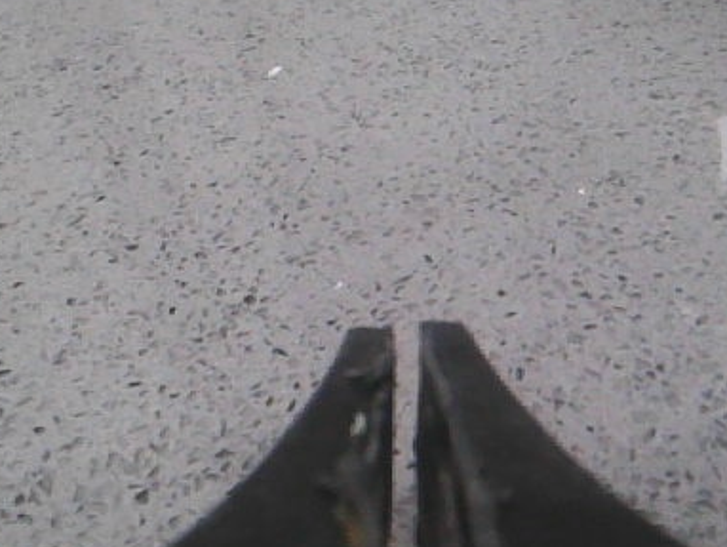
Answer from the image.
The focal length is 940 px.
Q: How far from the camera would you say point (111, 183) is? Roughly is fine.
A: 24 cm
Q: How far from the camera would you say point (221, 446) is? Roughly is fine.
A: 17 cm
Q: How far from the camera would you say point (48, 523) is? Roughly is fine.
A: 16 cm
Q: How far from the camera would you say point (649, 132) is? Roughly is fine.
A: 23 cm
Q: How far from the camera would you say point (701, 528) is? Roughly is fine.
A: 15 cm
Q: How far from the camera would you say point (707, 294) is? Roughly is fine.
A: 19 cm
